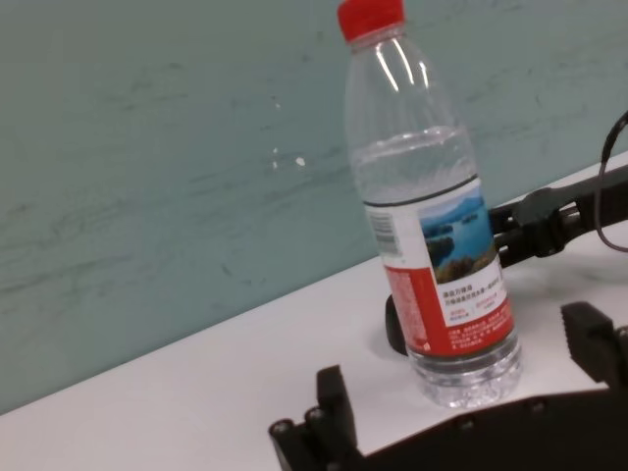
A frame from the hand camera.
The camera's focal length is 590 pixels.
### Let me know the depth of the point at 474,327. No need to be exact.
About 0.31 m from the camera.

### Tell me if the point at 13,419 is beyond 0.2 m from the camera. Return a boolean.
True

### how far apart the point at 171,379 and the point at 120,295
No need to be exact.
My estimate is 0.10 m.

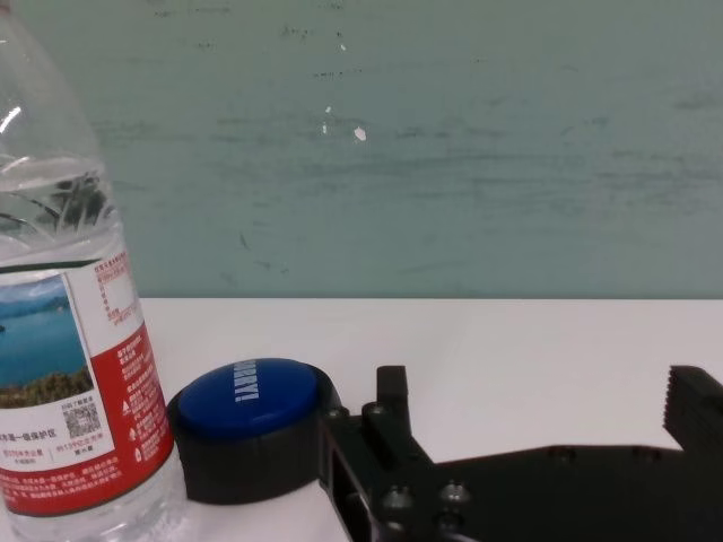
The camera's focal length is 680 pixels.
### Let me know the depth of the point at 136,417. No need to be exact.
About 0.25 m from the camera.

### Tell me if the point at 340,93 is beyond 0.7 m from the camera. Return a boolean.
False

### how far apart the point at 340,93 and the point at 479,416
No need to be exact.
My estimate is 0.25 m.

